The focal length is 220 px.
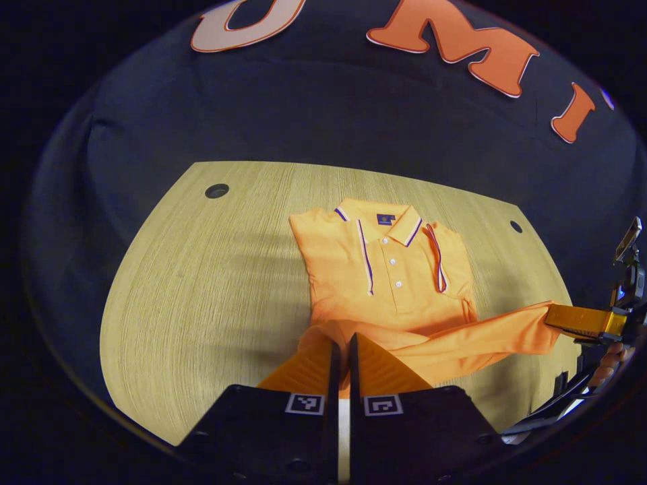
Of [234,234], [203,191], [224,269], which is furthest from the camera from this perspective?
[203,191]

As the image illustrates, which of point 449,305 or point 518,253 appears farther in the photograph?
point 518,253

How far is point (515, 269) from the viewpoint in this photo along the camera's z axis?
364mm

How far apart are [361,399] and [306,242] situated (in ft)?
1.003

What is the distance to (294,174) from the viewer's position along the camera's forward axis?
1.713ft

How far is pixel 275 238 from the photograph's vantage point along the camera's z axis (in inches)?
14.48

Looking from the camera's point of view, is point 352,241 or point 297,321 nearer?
point 297,321

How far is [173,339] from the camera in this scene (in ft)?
0.713

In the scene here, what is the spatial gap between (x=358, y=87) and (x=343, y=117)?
9.1 centimetres

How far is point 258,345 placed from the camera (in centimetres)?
23.8

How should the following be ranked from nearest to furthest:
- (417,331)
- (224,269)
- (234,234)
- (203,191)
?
1. (417,331)
2. (224,269)
3. (234,234)
4. (203,191)

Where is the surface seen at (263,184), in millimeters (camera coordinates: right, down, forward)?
(-143, -154, 480)

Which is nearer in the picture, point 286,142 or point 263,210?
point 263,210

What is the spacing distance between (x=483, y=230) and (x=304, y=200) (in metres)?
0.462

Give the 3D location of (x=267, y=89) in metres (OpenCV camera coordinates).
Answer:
(-0.133, -0.378, 0.348)

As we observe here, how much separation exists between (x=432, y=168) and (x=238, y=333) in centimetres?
61.4

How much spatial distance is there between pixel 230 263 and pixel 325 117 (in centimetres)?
39.9

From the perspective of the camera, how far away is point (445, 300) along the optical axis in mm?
300

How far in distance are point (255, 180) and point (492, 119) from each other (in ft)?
1.991

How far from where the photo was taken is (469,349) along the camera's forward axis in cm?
17.2

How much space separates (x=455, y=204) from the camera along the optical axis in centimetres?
51.5

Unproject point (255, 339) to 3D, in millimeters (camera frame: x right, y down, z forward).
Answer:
(-90, 140, 243)

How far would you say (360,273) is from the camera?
327 mm
